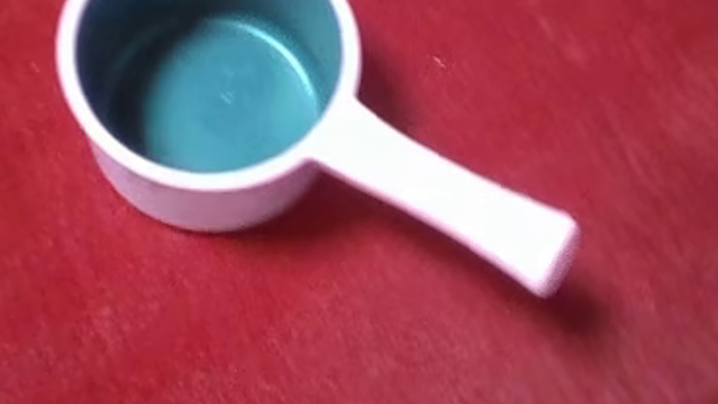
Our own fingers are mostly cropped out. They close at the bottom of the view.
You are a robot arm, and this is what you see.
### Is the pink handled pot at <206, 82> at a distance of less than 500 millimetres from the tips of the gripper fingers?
yes

